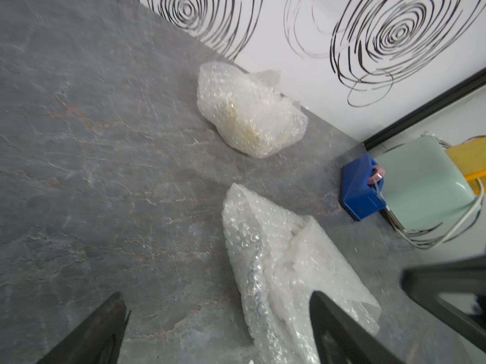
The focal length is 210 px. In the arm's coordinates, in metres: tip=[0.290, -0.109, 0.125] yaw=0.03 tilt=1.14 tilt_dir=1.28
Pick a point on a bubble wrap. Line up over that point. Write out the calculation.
Bubble wrap: pixel (288, 261)
Spot straight below the gripper: (140, 308)
Offset right in the picture ~ 0.116 m
Offset up in the picture ~ 0.037 m
Picture right, in the arm's axes = (cos(yaw), sin(yaw)) = (cos(0.03), sin(0.03)) = (1.000, 0.030)
Picture up, in the arm's axes = (-sin(yaw), cos(yaw)) = (-0.030, 1.000)
Move = offset right * picture right + offset up * picture up = 0.116 * (1.000, 0.030) + 0.037 * (-0.030, 1.000) = (0.115, 0.040) m
Target = tip + move = (0.290, -0.109) + (0.115, 0.040) = (0.405, -0.069) m
Distance to move = sqrt(0.115**2 + 0.040**2) = 0.122 m
Lined up before moving (within 0.02 m)? 0.122 >= 0.02, so no
